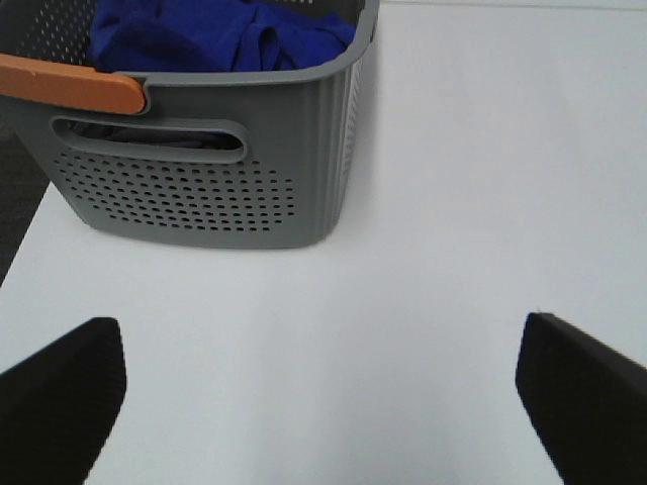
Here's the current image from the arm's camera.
From the camera's point of view, is the grey basket located at (202,192) more than 10 cm away? Answer yes or no.
Yes.

checking depth order, the white desk located at (455,202) or the spot at pixel (152,152) nearer the camera?
The spot at pixel (152,152).

The spot at pixel (129,346) and the spot at pixel (557,324): which is further from the camera?
The spot at pixel (129,346).

